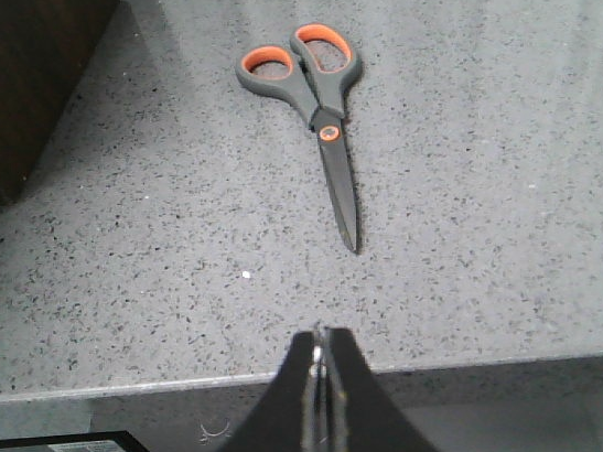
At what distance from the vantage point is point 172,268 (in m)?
0.266

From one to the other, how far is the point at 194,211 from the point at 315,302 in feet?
0.299

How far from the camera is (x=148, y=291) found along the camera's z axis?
10.22 inches

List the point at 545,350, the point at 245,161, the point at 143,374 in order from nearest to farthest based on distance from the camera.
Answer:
the point at 545,350
the point at 143,374
the point at 245,161

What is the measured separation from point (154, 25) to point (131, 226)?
216 millimetres

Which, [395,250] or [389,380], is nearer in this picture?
[389,380]

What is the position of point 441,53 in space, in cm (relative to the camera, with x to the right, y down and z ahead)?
(9.1, -11.2, 34.8)

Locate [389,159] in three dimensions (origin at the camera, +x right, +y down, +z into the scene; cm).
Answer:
(4.8, -3.6, 29.2)

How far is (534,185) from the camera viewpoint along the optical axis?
0.858 ft

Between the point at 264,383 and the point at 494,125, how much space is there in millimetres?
186

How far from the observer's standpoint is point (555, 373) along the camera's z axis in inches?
8.34

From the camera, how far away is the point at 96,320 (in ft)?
0.833

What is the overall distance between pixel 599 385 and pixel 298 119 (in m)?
0.210

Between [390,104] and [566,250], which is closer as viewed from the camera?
[566,250]

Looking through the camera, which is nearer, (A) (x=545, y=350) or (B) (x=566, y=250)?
(A) (x=545, y=350)

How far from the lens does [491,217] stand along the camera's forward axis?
25.3 centimetres

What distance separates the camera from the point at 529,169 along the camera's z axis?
0.269 meters

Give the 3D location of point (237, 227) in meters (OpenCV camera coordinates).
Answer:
(-0.033, 0.001, 0.277)

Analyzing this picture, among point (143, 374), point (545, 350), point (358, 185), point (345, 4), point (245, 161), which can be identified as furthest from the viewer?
point (345, 4)

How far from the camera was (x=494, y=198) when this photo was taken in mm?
261

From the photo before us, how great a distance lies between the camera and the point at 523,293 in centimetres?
22.5

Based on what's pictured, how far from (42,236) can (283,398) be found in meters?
0.251

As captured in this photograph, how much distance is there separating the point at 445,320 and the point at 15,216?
23.9 centimetres
